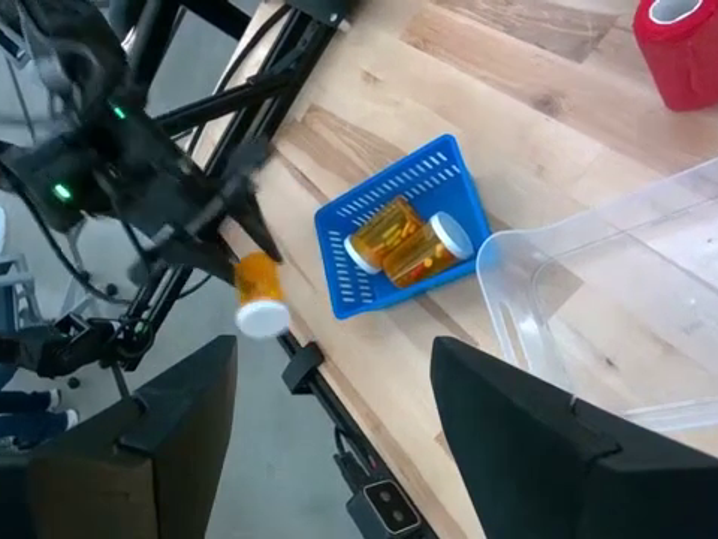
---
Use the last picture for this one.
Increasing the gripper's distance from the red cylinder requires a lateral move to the left.
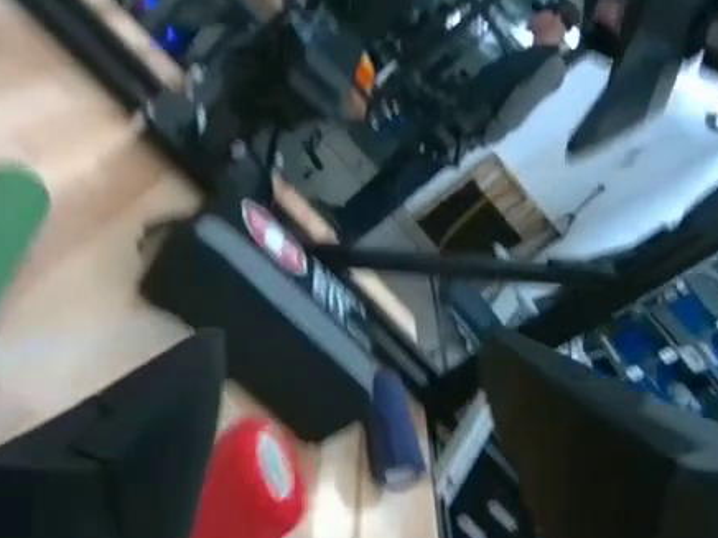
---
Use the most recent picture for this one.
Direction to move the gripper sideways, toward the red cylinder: left.
